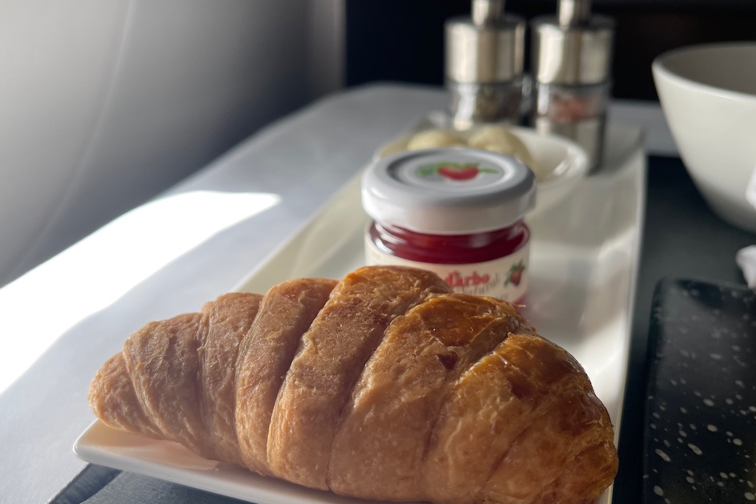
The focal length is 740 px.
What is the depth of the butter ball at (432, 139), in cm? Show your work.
Opposite edges: (407, 144), (465, 138)
Actual size ≈ 2.0 cm
Size in the image = √((465 - 407)² + (144 - 138)²) = 58 px
Depth = focal length · actual size / size in the image = 740 · 2.0 / 58 = 25.5 cm
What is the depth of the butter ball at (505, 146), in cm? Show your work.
Opposite edges: (467, 140), (534, 164)
Actual size ≈ 2.4 cm
Size in the image = √((534 - 467)² + (164 - 140)²) = 71 px
Depth = focal length · actual size / size in the image = 740 · 2.4 / 71 = 25.0 cm
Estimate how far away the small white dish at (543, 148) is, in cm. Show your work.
Opposite edges: (406, 129), (572, 190)
Actual size ≈ 6.2 cm
Size in the image = √((572 - 406)² + (190 - 129)²) = 177 px
Depth = focal length · actual size / size in the image = 740 · 6.2 / 177 = 25.9 cm
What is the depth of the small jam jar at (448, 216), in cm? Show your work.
Opposite edges: (361, 199), (535, 199)
Actual size ≈ 4.3 cm
Size in the image = 535 - 361 = 174 px
Depth = focal length · actual size / size in the image = 740 · 4.3 / 174 = 18.3 cm
